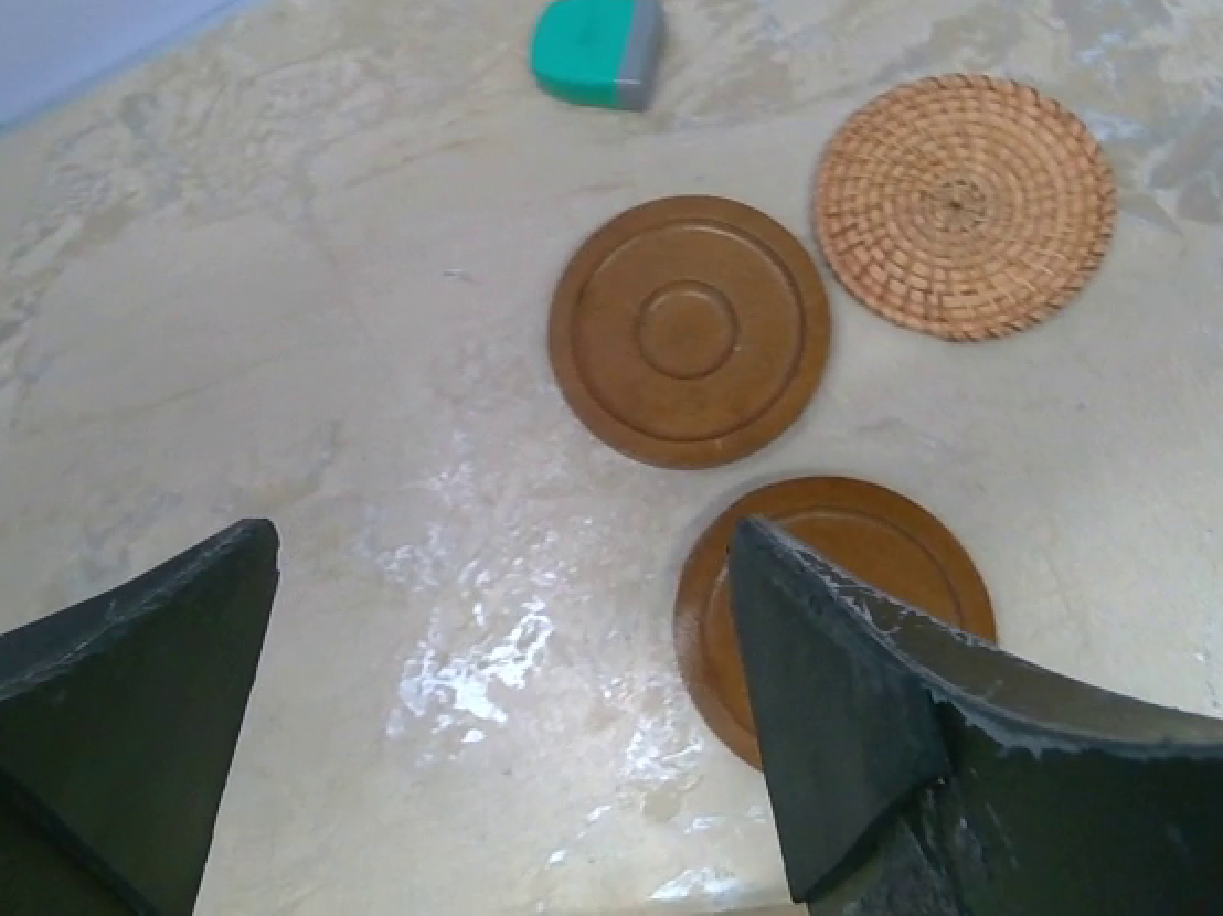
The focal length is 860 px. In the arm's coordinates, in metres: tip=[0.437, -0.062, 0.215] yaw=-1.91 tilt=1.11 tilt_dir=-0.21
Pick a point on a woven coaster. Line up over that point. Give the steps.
Woven coaster: pixel (965, 188)
Where the gripper would land: (646, 586)
Gap right in the picture ≈ 0.130 m
Gap up in the picture ≈ 0.146 m
Picture right, in the arm's axes = (cos(yaw), sin(yaw)) = (cos(-1.91), sin(-1.91)) = (-0.333, -0.943)
Picture up, in the arm's axes = (-sin(yaw), cos(yaw)) = (0.943, -0.333)
Move = gap right · picture right + gap up · picture up = 0.130 · (-0.333, -0.943) + 0.146 · (0.943, -0.333) = (0.094, -0.171) m
Target = tip + move = (0.437, -0.062) + (0.094, -0.171) = (0.531, -0.233) m
Length of the move = √(0.094² + (-0.171)²) = 0.195 m
Lined up before moving (within 0.02 m)? 0.195 ≥ 0.02, so no
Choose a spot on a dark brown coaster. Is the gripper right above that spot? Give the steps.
Dark brown coaster: pixel (692, 314)
Where the gripper would land: (646, 586)
Gap right in the picture ≈ 0.024 m
Gap up in the picture ≈ 0.104 m
Picture right, in the arm's axes = (cos(yaw), sin(yaw)) = (cos(-1.91), sin(-1.91)) = (-0.333, -0.943)
Picture up, in the arm's axes = (-sin(yaw), cos(yaw)) = (0.943, -0.333)
Move = gap right · picture right + gap up · picture up = 0.024 · (-0.333, -0.943) + 0.104 · (0.943, -0.333) = (0.090, -0.057) m
Target = tip + move = (0.437, -0.062) + (0.090, -0.057) = (0.527, -0.119) m
Length of the move = √(0.090² + (-0.057)²) = 0.107 m
Lined up (within 0.02 m)? 0.107 ≥ 0.02, so no
